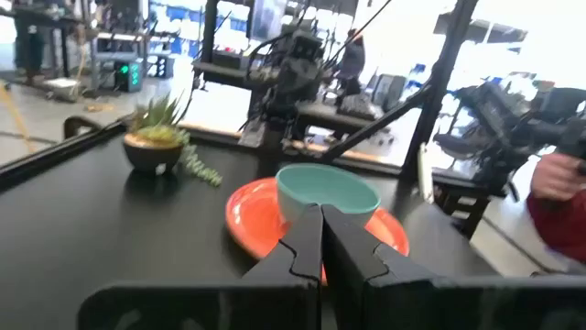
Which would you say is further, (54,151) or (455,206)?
(455,206)

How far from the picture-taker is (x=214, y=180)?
1.776 ft

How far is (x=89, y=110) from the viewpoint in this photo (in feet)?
11.742

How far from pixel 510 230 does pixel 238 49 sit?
9.734 ft

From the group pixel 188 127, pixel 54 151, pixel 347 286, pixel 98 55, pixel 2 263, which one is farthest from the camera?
pixel 98 55

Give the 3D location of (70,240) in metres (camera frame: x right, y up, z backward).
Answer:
(-0.261, -0.084, -0.339)

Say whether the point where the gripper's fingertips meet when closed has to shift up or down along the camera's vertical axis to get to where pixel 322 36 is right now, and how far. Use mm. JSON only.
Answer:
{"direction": "up", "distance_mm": 261}

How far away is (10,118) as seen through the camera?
287.3cm

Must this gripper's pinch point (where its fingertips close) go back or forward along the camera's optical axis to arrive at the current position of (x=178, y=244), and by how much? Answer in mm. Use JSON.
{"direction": "forward", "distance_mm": 260}

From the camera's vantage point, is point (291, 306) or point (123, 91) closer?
point (291, 306)

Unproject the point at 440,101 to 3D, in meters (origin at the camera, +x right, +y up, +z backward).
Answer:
(0.347, 0.158, -0.703)

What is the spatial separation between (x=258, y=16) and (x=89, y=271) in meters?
1.011

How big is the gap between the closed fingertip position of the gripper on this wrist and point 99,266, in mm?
312

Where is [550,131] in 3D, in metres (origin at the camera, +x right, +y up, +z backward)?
(0.563, 0.079, -0.646)

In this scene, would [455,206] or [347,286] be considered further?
[455,206]

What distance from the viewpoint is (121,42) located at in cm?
449.5

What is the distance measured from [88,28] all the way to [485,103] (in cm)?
504.2

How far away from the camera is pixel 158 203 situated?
44.3 centimetres

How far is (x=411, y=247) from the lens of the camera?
1.541 feet

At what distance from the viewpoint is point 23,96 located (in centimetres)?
355.2

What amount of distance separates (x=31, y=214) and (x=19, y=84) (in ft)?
16.368

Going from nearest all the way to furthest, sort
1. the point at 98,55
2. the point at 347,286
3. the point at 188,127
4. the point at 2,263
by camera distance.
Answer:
the point at 347,286 < the point at 2,263 < the point at 188,127 < the point at 98,55

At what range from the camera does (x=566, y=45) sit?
3673 millimetres

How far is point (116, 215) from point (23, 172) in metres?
0.190

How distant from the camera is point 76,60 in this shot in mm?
4241

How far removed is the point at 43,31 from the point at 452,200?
199.29 inches

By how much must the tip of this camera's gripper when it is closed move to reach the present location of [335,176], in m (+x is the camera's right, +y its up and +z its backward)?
(0.055, 0.004, -0.378)
